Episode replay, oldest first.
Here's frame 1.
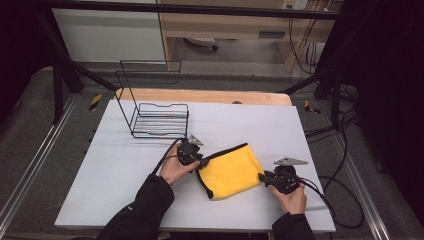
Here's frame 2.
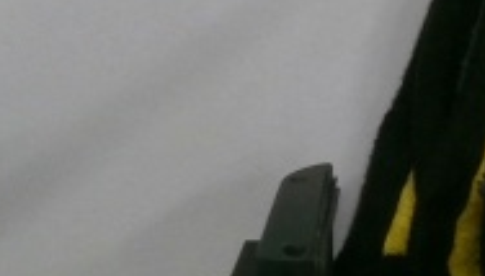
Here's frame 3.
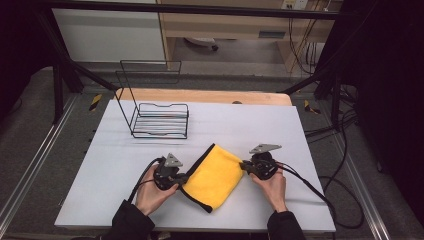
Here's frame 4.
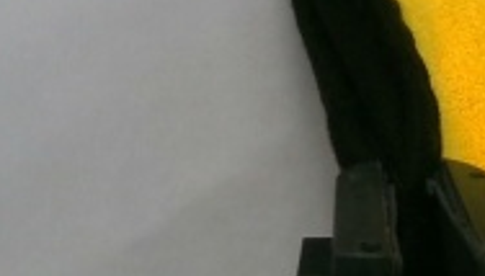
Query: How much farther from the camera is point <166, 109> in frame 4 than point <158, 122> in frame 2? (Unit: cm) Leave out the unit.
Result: 2.5
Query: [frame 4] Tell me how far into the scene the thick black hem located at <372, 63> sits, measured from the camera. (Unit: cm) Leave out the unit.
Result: 12.3
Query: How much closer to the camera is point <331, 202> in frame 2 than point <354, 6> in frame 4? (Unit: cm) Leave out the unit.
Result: 4.4
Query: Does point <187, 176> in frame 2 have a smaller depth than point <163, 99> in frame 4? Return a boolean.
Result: true
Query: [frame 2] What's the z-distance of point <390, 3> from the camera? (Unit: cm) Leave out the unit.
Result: 14.0
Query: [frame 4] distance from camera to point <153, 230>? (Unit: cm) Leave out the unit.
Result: 13.9
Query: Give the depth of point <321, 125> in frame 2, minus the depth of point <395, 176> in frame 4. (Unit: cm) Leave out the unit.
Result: 2.7
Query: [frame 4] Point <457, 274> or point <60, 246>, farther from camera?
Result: point <60, 246>
